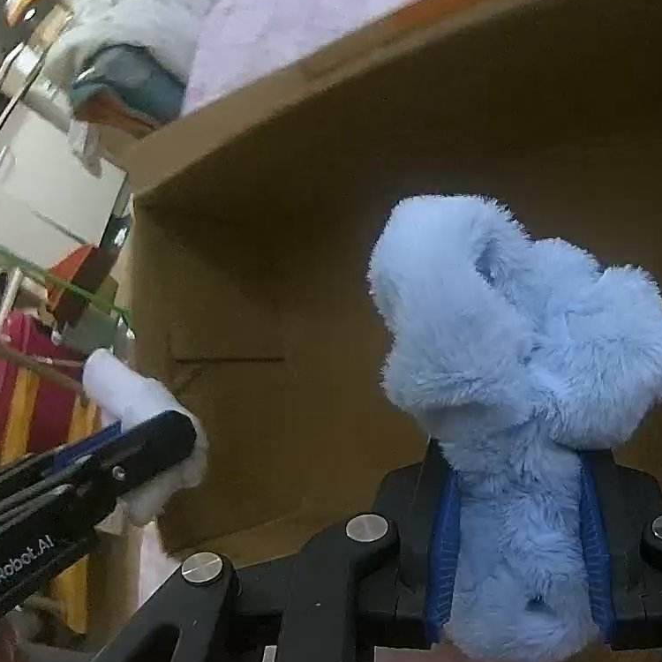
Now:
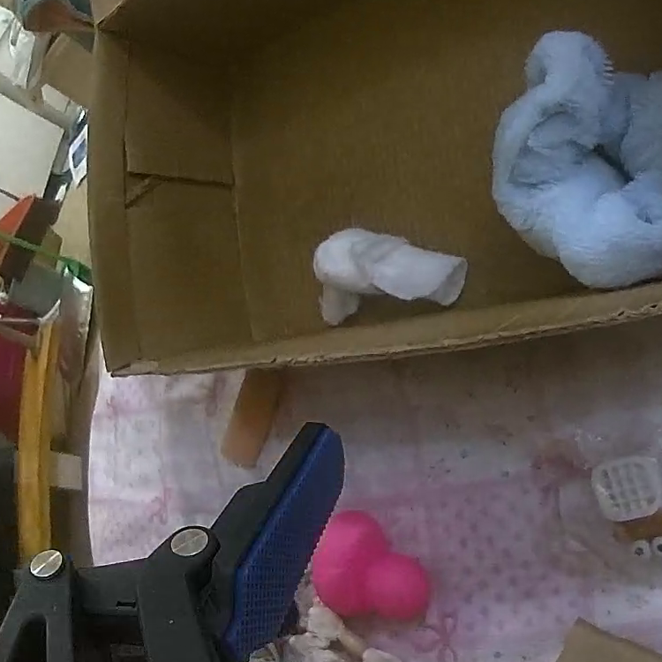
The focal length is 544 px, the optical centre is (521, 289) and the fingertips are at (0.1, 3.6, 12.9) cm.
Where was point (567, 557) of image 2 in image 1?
out of view
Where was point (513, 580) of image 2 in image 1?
out of view
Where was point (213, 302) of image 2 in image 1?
[266, 482]
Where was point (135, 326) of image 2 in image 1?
[189, 510]
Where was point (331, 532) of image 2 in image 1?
out of view
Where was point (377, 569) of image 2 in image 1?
out of view
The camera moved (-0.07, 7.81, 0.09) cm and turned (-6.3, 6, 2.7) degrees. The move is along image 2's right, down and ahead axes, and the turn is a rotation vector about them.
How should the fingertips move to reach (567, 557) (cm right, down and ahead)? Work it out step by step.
In image 1: out of view, so can't triangulate
Estimated depth ~ 18.3 cm
Right of the camera ~ 1.7 cm
Down from the camera ~ 9.9 cm
From the fingertips = (right, down, depth) - fingertips = (1.7, 9.9, 18.3) - (0.1, 3.6, 12.9) = (1.6, 6.3, 5.4) cm
Would closing now pinch that exact spot? no
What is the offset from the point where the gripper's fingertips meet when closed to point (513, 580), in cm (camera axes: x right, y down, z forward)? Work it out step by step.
In image 1: out of view, so can't triangulate
Estimated depth ~ 18.8 cm
Right of the camera ~ -0.3 cm
Down from the camera ~ 11.2 cm
From the fingertips = (right, down, depth) - fingertips = (-0.3, 11.2, 18.8) - (0.1, 3.6, 12.9) = (-0.4, 7.6, 5.9) cm
Would closing now pinch that exact spot? no
